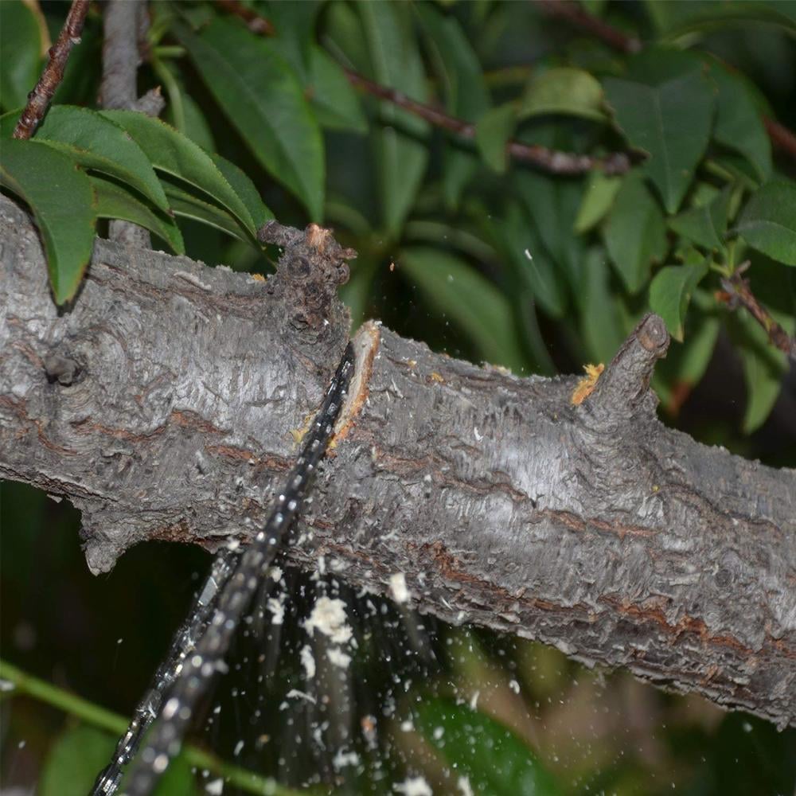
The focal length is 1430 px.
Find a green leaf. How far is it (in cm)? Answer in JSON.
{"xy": [263, 104], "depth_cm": 57.6}
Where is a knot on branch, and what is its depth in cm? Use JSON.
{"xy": [630, 376], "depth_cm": 48.7}
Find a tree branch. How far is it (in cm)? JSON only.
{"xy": [512, 147], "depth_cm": 66.4}
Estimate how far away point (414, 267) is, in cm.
74.2
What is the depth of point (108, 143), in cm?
45.3
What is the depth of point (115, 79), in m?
0.534
